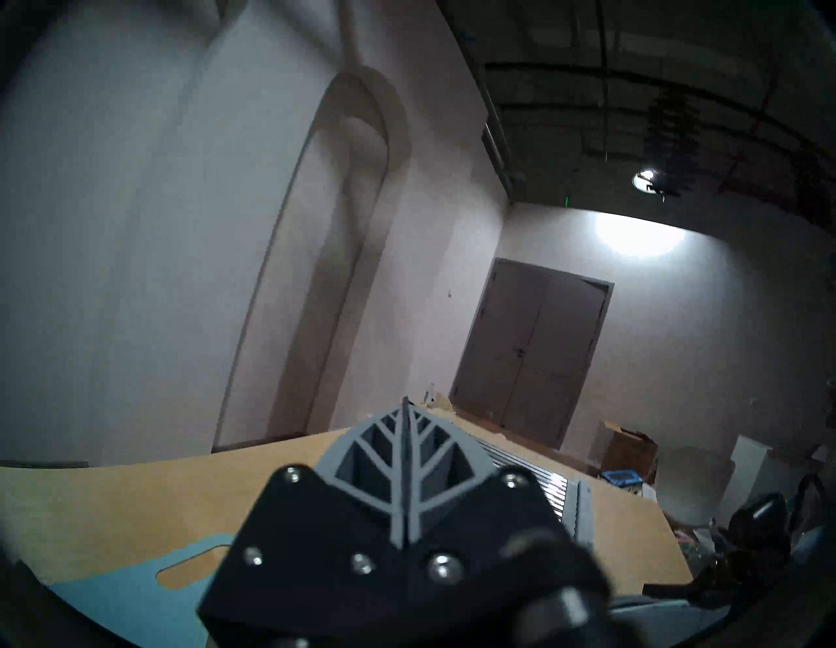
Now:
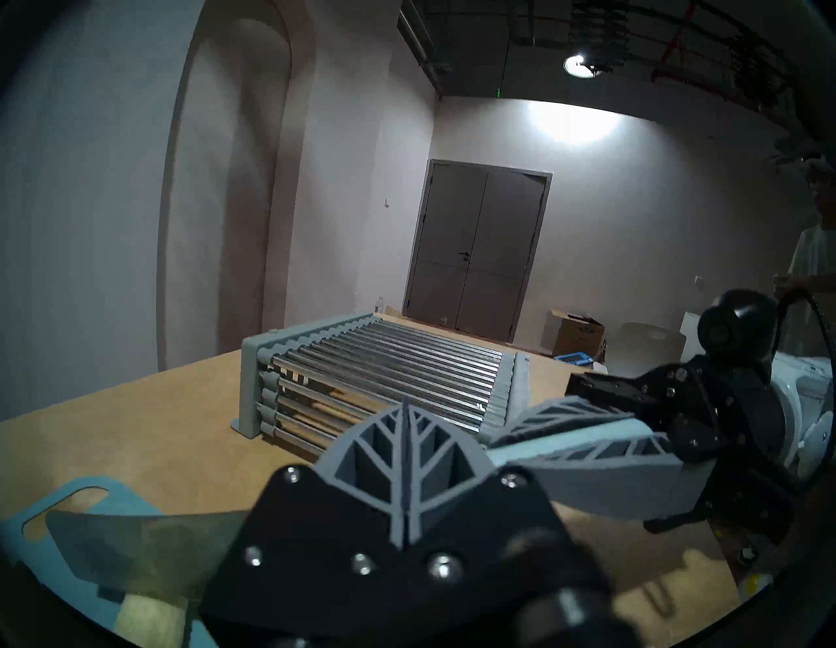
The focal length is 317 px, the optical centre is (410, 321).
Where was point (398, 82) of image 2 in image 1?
[475, 187]
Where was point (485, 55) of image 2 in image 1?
[556, 165]
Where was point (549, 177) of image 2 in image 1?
[611, 286]
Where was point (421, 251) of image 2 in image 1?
[476, 341]
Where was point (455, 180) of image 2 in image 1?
[517, 279]
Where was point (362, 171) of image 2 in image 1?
[433, 265]
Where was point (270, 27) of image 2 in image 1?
[373, 129]
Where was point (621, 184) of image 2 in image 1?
[683, 299]
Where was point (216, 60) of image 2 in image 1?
[324, 151]
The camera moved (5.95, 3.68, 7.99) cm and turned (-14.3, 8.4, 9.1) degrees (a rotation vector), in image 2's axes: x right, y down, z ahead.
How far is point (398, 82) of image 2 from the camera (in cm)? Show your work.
Match in image 1: (475, 187)
Lens distortion: too large to triangulate
Depth by eye ≈ 294.5 cm
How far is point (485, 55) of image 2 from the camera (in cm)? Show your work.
Match in image 1: (556, 165)
Lens distortion: too large to triangulate
Depth by eye ≈ 403.8 cm
